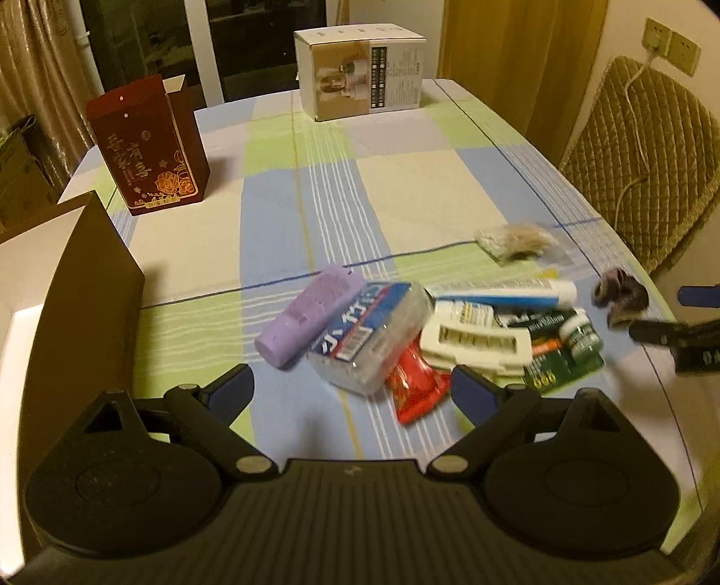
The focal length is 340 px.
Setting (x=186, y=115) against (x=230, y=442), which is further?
(x=186, y=115)

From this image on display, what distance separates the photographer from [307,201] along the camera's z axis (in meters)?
0.37

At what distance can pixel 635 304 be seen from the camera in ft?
0.78

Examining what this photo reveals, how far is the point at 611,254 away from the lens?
323 millimetres

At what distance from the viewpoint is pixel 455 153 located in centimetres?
43.2

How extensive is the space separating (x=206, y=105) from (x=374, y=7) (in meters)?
1.02

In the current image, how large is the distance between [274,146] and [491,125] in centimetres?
36.1

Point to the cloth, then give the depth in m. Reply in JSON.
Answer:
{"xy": [406, 188], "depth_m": 0.382}

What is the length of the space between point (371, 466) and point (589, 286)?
34.2 cm

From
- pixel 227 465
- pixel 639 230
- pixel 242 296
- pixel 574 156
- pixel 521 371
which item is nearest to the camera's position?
pixel 227 465

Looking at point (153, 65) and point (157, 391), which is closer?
point (157, 391)

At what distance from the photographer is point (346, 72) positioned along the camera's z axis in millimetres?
430

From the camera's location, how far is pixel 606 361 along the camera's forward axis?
0.799ft

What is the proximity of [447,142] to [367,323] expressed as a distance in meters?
0.35

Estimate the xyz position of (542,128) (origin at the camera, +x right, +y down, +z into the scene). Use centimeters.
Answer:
(54.0, -45.8, 78.0)

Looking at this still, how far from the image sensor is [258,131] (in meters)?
0.48

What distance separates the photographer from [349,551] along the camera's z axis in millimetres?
40

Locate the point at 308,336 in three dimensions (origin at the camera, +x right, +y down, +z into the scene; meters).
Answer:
(-0.036, 0.037, 0.258)
